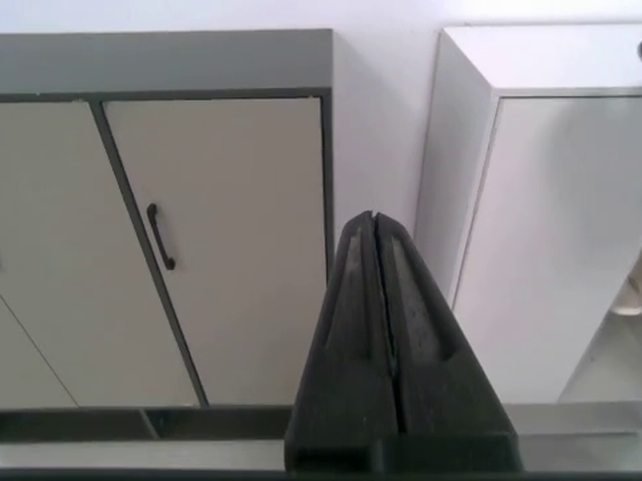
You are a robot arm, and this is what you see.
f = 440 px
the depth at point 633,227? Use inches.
22.3 inches
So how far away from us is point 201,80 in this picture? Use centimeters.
49.2 centimeters
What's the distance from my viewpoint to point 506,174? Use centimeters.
51.5 centimeters
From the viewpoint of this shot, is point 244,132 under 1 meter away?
yes
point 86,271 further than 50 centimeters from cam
yes
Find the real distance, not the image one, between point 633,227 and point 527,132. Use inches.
8.8 inches
